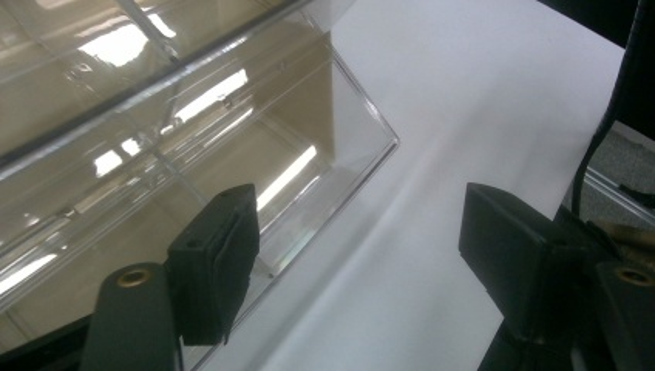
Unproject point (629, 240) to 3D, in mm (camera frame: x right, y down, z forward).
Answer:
(425, 77, 468)

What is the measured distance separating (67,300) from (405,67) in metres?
0.393

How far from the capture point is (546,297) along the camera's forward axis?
6.9 cm

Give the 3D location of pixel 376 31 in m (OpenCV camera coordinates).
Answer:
(0.062, -0.197, 0.428)

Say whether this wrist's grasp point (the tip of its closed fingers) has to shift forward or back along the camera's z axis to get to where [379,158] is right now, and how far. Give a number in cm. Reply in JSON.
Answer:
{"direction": "forward", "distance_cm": 11.9}

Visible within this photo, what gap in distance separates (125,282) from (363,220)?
24.2cm

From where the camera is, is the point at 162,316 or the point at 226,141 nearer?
the point at 162,316

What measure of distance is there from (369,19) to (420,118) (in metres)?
0.168

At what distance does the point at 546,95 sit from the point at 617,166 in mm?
1252

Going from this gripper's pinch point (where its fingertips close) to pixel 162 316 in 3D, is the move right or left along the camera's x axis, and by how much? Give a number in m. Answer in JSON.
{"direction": "left", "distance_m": 0.037}

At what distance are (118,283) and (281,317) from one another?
0.654 ft

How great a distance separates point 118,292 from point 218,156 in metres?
0.251

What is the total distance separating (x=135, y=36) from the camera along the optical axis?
0.182 metres

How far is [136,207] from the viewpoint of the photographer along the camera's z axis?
0.872 ft

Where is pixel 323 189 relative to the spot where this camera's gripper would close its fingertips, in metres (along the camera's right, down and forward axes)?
(-0.013, -0.004, 0.190)

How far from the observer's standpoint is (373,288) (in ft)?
0.879

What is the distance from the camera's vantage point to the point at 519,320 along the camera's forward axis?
7.3 centimetres

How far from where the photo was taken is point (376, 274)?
10.79 inches

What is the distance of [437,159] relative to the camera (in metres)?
0.342

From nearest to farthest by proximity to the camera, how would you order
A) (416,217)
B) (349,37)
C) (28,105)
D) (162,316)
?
(162,316) → (28,105) → (416,217) → (349,37)

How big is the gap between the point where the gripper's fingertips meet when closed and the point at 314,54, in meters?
0.140

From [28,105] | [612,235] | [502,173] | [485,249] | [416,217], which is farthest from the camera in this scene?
[612,235]

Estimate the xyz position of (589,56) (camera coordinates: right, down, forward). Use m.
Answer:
(0.379, -0.187, 0.481)

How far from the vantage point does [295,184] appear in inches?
11.83

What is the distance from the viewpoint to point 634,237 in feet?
1.522

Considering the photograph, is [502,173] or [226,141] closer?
[226,141]

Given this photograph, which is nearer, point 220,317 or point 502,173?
point 220,317
